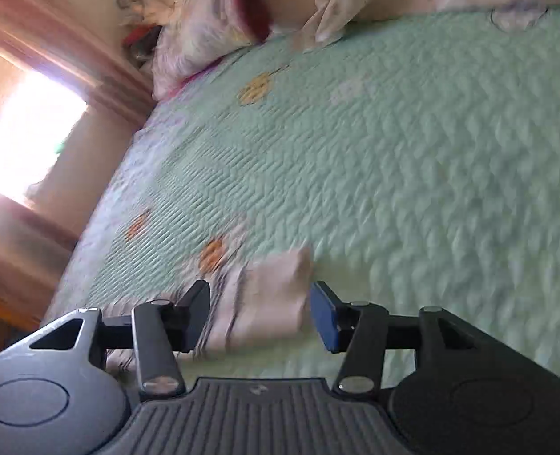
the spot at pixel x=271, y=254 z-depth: 29 cm.
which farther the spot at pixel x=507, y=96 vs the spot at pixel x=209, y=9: The spot at pixel x=209, y=9.
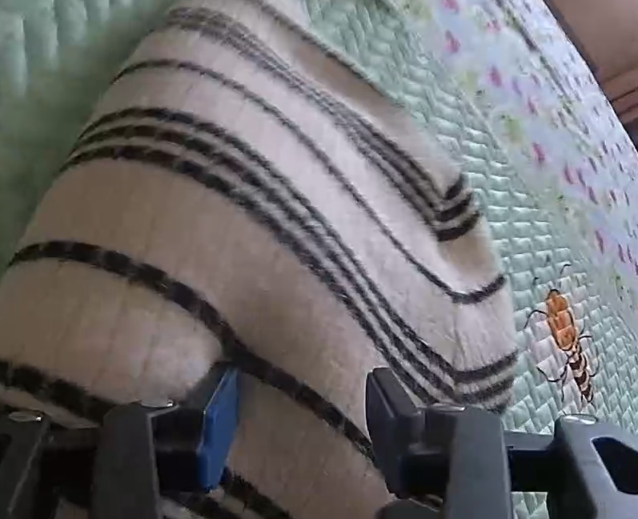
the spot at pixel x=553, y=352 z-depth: 47 cm.
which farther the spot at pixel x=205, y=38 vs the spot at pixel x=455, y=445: The spot at pixel x=205, y=38.
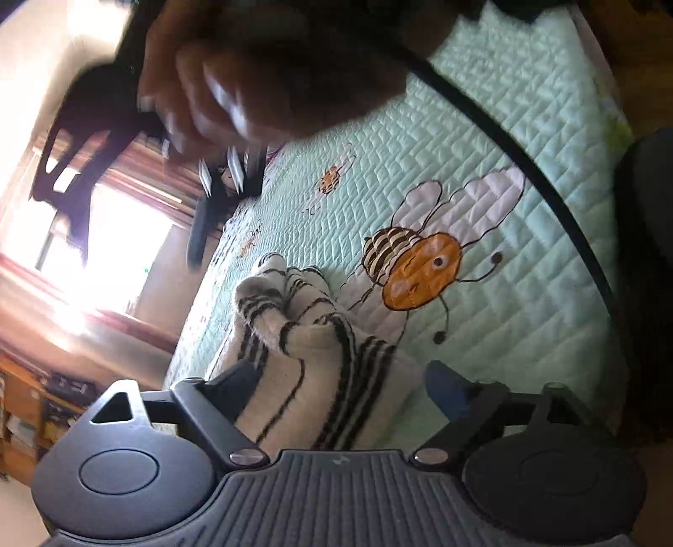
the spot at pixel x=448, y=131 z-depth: 29 cm.
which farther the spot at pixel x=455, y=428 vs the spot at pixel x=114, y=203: The spot at pixel x=114, y=203.
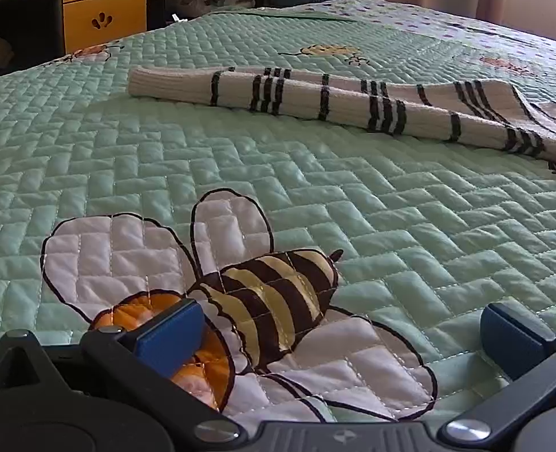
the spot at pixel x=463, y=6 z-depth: 189 cm.
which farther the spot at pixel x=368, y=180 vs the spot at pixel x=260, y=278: The spot at pixel x=368, y=180.
